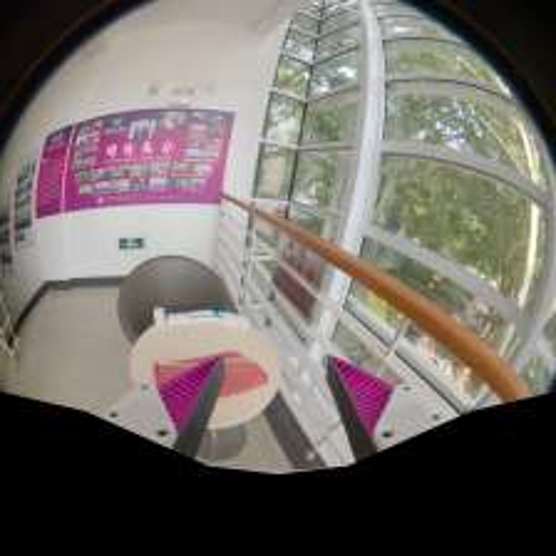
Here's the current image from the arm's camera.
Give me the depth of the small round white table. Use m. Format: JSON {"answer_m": 0.75}
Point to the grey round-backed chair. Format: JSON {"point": [170, 291]}
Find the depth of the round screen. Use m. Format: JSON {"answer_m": null}
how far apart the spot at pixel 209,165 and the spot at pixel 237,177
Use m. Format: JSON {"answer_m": 0.38}
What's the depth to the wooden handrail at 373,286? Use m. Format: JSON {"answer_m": 0.56}
